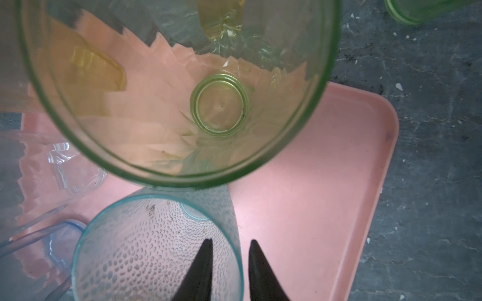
Along the tool's pointing axis, how far past the tip is the salmon-pink plastic tray at (305, 202) in centimeters? Format: JSON
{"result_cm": 8.1}
Find the left/right offset of the salmon-pink plastic tray at (305, 202) relative to the tips of the gripper. Report lengths in centimeters. Format: JSON Positive means right.
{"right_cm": 8.5}
